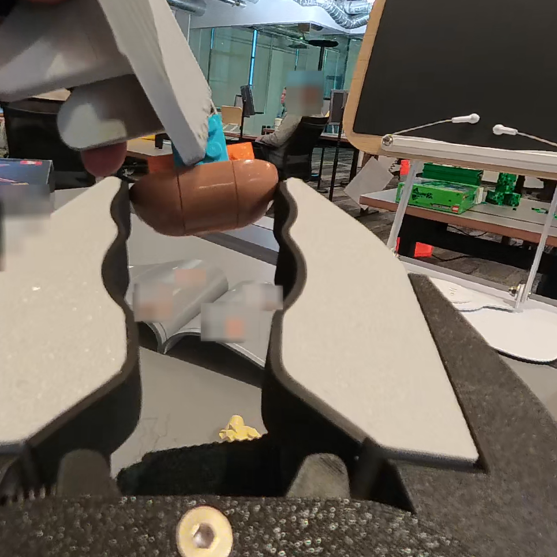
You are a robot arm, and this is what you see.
Query: depth of the surface at (399, 443)
A rough figure will do. Spell it out.
Result: three inches
Query: What's the distance to the surface at (389, 368) from the camera position? A rough figure will do. Spell it out.
Result: three inches
Query: What's the depth of the surface at (67, 339) in this frame? A rough figure will do. Spell it out.
Result: three inches
Query: Work out how far the surface at (530, 455) is from the surface at (12, 429). A rough figure will do. Spell it out.
Result: three inches
Query: What distance separates the surface at (267, 198) from the camera? A rough figure will do. Spell it out.
Result: five inches
